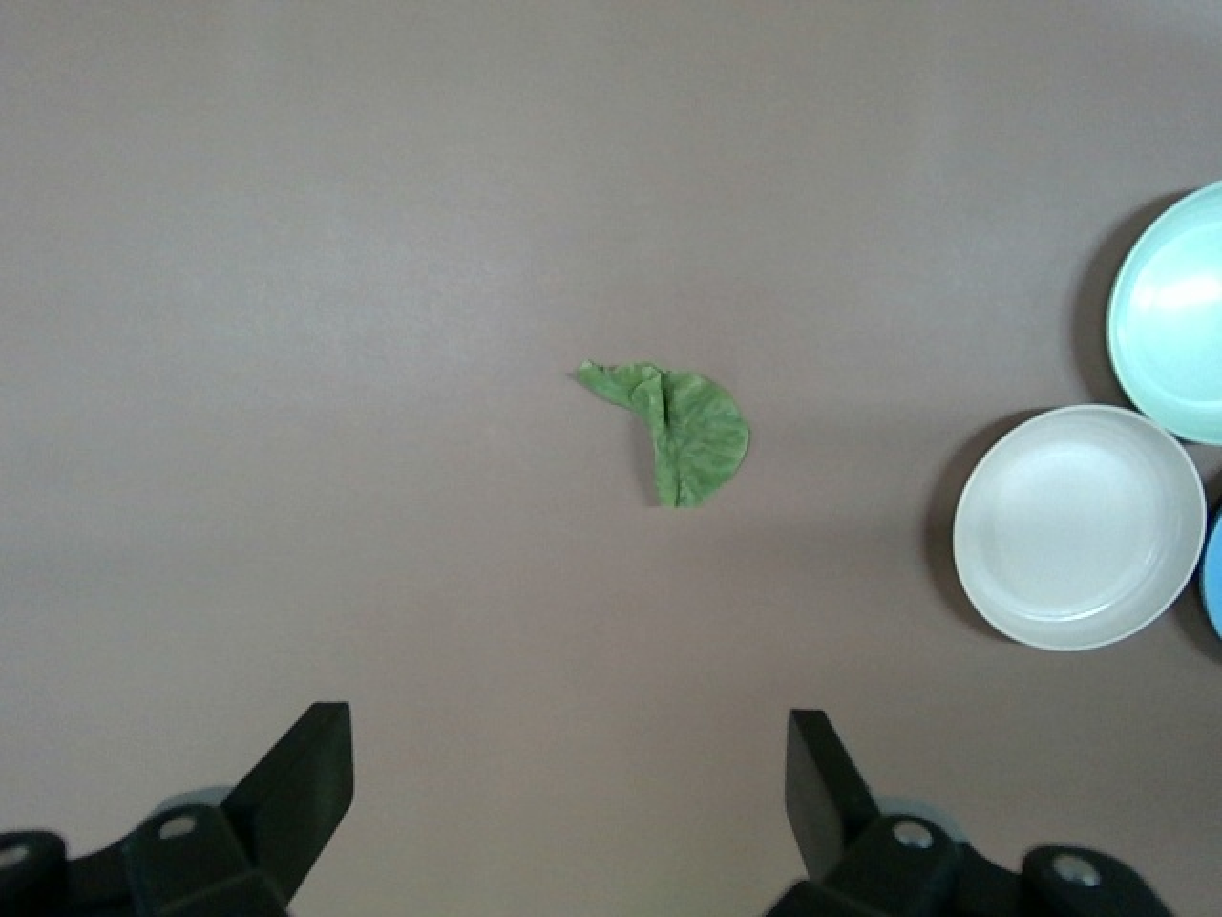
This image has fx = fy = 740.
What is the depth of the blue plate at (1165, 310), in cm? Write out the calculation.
Real span: about 16.2 cm
Edge pixels: (1164, 213), (1164, 428)
Apparent span = 428 - 213 = 215 px
Depth = focal length * real span / apparent span = 740 * 16.2 / 215 = 55.8 cm
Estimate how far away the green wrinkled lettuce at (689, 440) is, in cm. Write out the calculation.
Real span: about 11.8 cm
Edge pixels: (638, 363), (719, 485)
Apparent span = sqrt((719 - 638)^2 + (485 - 363)^2) = 146 px
Depth = focal length * real span / apparent span = 740 * 11.8 / 146 = 59.8 cm
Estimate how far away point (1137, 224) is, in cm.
56.8
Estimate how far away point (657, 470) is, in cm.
58.7
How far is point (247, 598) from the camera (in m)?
0.62
